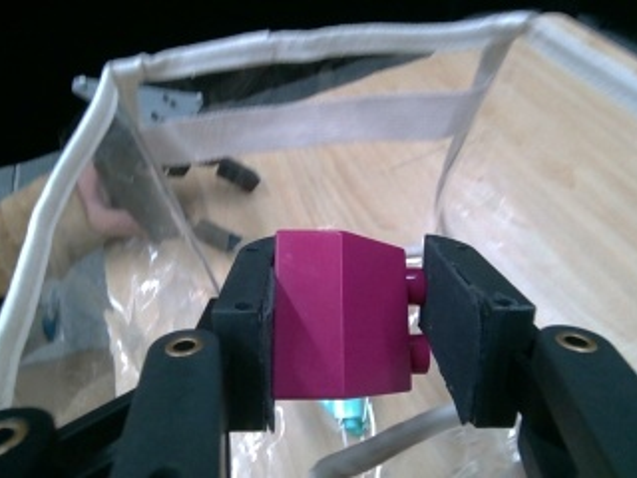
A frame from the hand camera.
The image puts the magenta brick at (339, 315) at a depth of 0.080 meters.
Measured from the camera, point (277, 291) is 0.083 meters away.
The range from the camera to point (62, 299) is 0.382 meters.
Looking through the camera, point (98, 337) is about 0.355 meters away.
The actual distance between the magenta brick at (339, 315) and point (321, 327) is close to 0.004 meters.
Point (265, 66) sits 0.207 meters from the camera.
